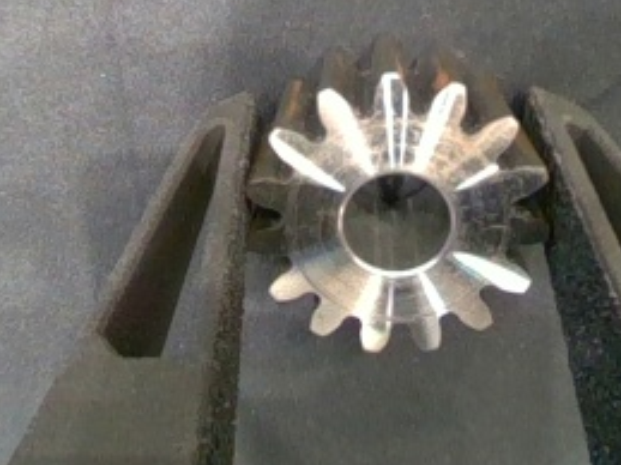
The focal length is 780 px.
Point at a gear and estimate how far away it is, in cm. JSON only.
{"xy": [404, 192], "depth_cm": 10.7}
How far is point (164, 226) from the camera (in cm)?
9.3
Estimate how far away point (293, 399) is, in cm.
14.9
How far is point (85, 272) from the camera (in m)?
0.142
